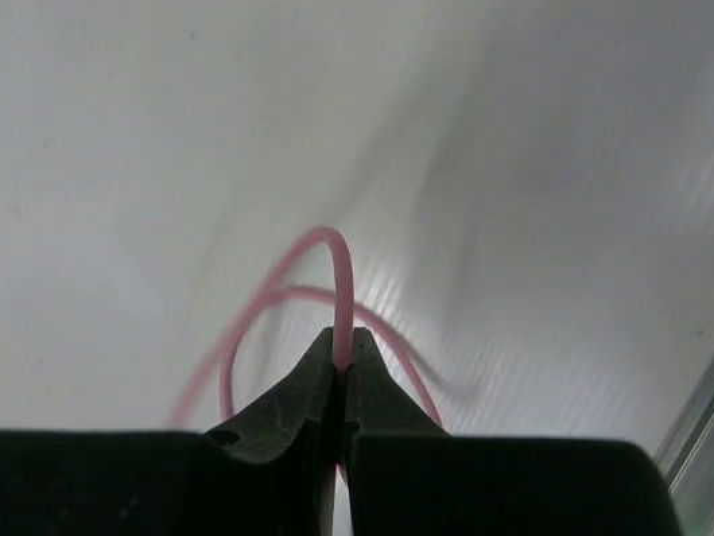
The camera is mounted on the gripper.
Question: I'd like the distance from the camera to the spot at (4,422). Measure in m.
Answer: 0.273 m.

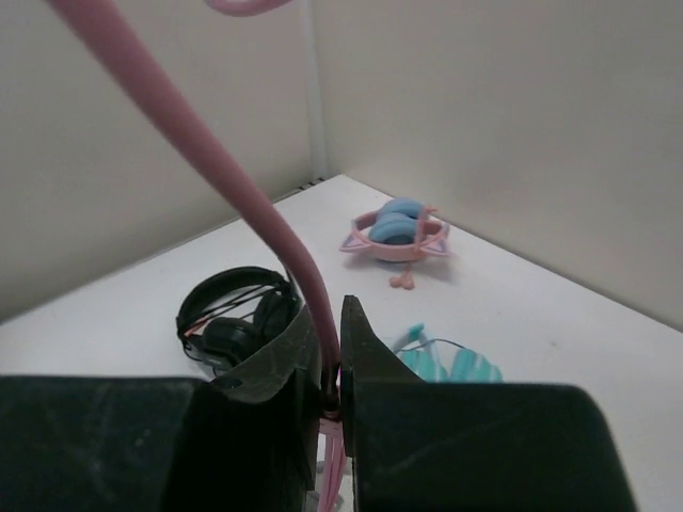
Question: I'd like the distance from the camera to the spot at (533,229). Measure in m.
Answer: 0.680 m.

